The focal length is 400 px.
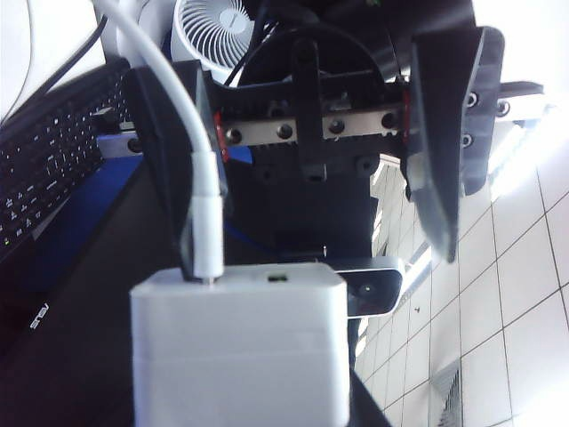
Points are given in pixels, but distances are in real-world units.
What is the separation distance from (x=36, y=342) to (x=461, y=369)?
10.577 ft

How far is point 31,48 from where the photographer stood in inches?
19.76

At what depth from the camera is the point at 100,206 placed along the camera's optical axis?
714 mm

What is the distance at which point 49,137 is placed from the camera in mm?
547

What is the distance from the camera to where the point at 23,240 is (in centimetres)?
53.4

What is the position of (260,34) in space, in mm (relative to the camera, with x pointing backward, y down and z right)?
(-219, -96, -15)

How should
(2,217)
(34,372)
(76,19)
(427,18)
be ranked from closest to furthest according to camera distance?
(427,18)
(34,372)
(2,217)
(76,19)

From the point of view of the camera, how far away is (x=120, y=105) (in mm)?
713

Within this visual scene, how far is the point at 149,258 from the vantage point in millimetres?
538

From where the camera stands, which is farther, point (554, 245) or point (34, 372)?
point (554, 245)

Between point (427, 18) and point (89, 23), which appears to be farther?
point (89, 23)

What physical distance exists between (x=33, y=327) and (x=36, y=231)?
0.475 feet

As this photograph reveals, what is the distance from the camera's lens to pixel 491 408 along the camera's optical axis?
258.8cm

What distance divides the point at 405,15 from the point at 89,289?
46.4cm

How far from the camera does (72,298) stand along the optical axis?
0.49 m

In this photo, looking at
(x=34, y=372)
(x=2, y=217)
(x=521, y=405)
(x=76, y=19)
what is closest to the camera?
(x=34, y=372)

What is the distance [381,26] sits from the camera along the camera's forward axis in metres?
0.22

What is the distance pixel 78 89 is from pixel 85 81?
0.088ft

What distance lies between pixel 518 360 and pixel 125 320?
2742 millimetres

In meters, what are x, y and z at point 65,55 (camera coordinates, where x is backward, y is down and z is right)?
(-0.567, -0.219, -0.313)

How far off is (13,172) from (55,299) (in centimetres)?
16.3

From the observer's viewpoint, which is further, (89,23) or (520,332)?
(520,332)

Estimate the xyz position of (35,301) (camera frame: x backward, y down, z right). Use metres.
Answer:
(-0.610, 0.134, -0.382)
